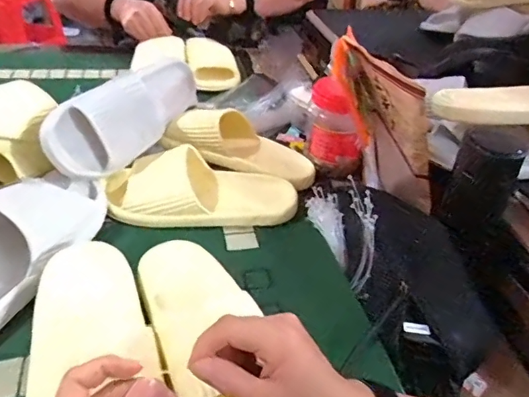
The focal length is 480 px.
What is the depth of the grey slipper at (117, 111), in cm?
67.6
